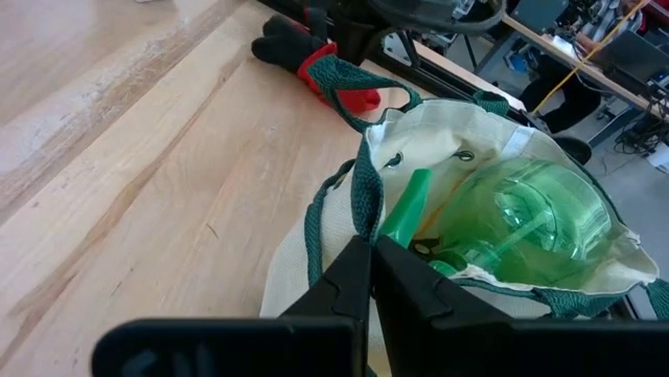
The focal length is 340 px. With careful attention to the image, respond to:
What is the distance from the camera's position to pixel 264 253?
0.24 meters

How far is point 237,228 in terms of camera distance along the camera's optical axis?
0.25 metres

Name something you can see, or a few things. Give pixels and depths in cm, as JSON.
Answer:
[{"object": "green spray bottle", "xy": [523, 219], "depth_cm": 17.8}]

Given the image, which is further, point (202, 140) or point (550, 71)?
point (550, 71)

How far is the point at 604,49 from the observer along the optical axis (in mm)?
2003

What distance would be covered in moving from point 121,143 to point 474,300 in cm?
26.6

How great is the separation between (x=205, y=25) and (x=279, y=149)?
19.7cm

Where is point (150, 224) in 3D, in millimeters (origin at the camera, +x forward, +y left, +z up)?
(220, 123, -22)

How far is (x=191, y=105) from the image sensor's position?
30.3cm

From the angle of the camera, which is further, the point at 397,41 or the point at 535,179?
the point at 397,41

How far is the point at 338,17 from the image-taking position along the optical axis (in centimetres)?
33.0

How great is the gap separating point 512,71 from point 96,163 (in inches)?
107.20

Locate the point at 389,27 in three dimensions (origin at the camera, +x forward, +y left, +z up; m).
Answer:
(0.331, -0.050, 0.160)

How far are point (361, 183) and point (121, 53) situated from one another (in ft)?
1.00

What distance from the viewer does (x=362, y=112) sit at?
405mm

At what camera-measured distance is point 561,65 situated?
2099 millimetres

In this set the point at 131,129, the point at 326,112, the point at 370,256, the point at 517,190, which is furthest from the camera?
the point at 326,112

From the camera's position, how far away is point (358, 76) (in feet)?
0.60
